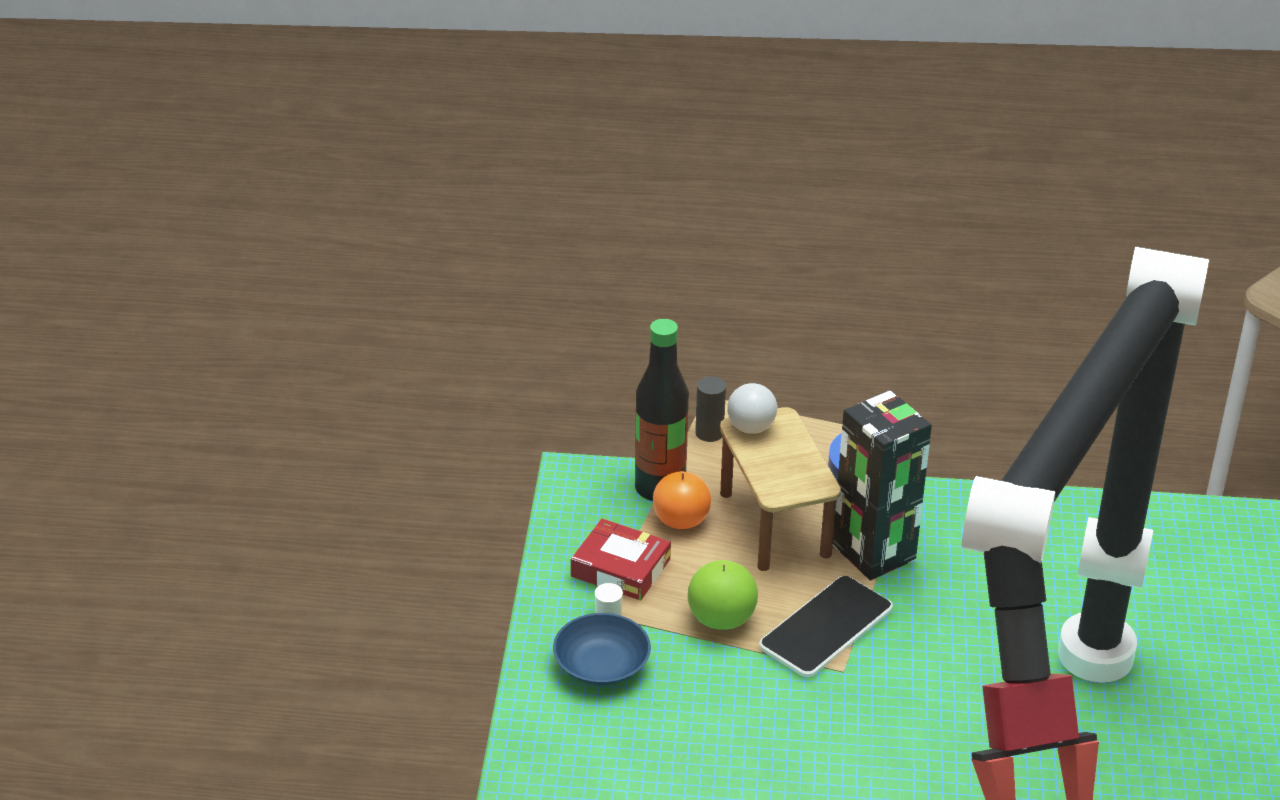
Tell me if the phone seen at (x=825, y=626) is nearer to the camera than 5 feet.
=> Nope.
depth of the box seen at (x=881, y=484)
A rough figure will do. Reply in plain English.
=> Looking through the camera, the box seen at (x=881, y=484) is about 8 feet away.
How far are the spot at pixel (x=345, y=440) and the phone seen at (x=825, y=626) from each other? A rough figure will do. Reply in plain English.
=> The distance of the spot at pixel (x=345, y=440) from the phone seen at (x=825, y=626) is about 6 feet.
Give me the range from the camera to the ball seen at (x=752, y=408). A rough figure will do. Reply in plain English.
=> From the lens, the ball seen at (x=752, y=408) is about 8 feet away.
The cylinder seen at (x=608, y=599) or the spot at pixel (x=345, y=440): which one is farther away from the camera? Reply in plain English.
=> Between the cylinder seen at (x=608, y=599) and the spot at pixel (x=345, y=440), the one lying at greater depth is the spot at pixel (x=345, y=440).
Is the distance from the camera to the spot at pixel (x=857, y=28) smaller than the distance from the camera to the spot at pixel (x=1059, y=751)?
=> Nope.
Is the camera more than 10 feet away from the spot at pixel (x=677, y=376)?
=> Nope.
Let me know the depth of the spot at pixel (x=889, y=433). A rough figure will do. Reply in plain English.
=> The spot at pixel (x=889, y=433) appears at a camera distance of 8 feet.
